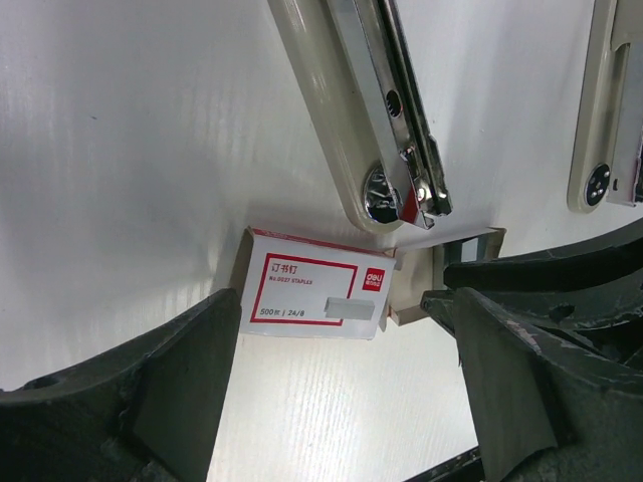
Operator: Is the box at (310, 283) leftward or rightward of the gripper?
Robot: left
